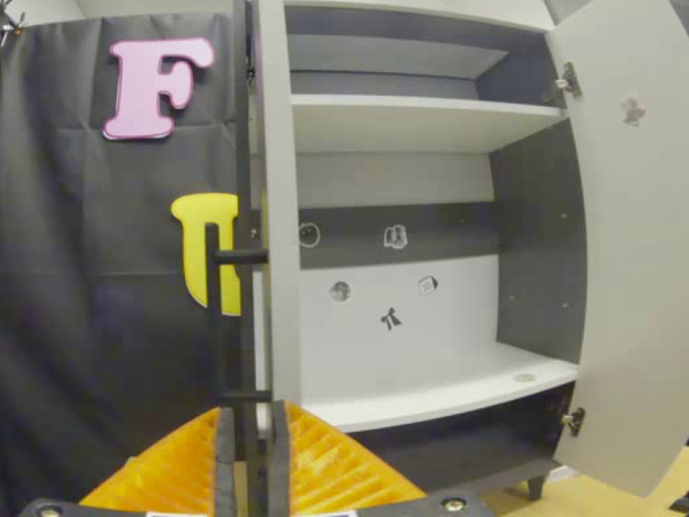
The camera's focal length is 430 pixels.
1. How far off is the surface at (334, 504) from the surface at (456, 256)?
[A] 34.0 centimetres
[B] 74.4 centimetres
B
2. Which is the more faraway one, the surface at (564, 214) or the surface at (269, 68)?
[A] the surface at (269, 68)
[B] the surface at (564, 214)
B
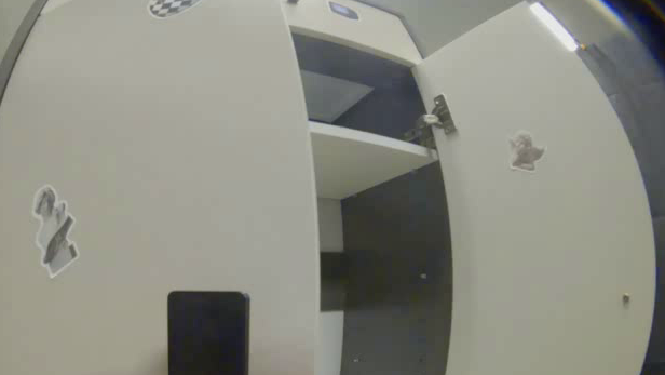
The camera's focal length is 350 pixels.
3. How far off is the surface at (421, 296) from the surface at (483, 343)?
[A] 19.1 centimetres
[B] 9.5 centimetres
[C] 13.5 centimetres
C
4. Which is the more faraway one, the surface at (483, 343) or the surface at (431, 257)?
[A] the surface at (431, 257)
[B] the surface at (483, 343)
A
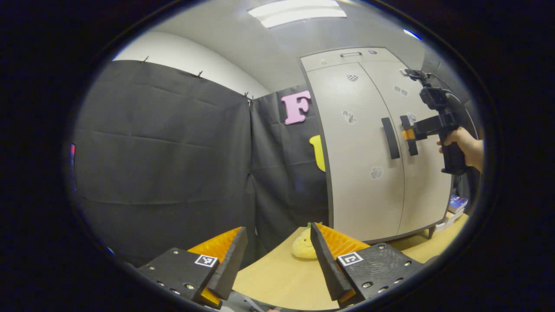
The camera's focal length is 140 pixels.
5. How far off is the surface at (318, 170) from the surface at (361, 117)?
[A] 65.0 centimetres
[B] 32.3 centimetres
A
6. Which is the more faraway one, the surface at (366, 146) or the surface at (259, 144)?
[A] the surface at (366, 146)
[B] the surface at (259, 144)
B
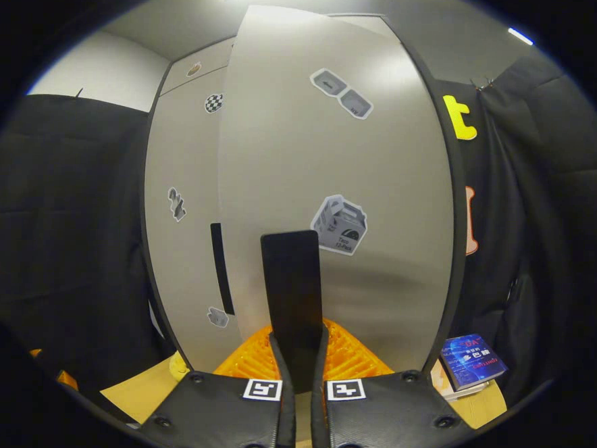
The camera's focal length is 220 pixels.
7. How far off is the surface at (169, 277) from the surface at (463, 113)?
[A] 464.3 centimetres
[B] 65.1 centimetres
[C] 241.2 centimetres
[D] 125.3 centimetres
D
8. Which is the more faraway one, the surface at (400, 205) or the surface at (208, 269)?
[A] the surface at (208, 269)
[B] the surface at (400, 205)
A
